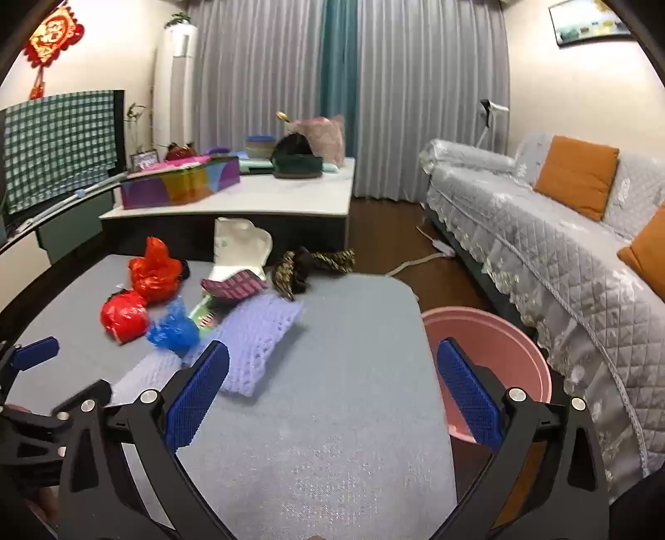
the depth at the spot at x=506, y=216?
672 millimeters.

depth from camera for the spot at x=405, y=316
327 millimeters.

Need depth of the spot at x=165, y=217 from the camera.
402 millimeters.

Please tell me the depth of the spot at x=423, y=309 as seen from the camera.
838 millimeters.

